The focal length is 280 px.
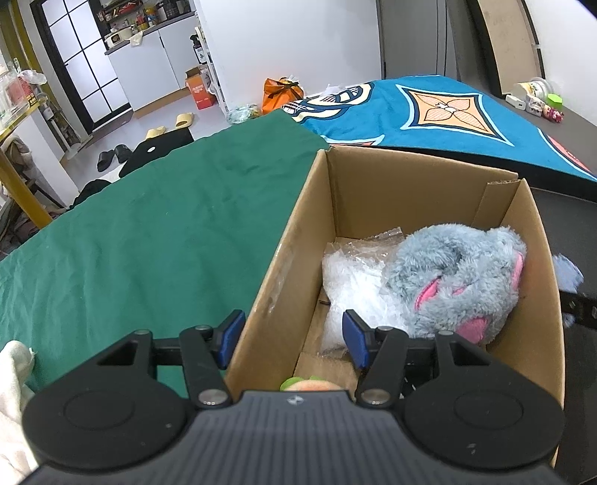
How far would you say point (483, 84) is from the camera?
46.9cm

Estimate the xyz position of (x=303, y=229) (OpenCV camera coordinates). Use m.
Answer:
(0.005, -0.011, 0.151)

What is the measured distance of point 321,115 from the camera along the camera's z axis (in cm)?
39.8

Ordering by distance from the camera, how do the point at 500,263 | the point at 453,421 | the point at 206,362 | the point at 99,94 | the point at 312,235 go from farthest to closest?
the point at 99,94 → the point at 312,235 → the point at 500,263 → the point at 206,362 → the point at 453,421

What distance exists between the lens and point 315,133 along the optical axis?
1.217 feet

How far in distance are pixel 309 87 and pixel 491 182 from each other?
1.353 m

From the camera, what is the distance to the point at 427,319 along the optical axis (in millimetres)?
132

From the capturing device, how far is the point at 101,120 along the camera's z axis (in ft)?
6.932

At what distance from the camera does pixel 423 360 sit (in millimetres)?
83

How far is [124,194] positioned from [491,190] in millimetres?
465

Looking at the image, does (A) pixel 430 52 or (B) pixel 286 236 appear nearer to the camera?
(B) pixel 286 236

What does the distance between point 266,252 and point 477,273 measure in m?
0.183

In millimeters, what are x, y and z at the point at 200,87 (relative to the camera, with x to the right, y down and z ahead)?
(-601, -1048, 1510)

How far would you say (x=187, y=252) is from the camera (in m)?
0.276

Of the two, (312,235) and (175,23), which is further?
(175,23)

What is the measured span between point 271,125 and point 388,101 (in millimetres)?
200

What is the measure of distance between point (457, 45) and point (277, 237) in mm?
615

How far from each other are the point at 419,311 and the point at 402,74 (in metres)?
1.460

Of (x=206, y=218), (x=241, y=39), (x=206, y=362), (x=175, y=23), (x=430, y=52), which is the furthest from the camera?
(x=175, y=23)

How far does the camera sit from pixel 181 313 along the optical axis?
232mm

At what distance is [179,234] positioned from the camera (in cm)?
29.7

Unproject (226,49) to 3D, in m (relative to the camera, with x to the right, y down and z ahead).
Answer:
(-0.317, -0.942, 1.034)

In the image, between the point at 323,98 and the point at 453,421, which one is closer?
the point at 453,421
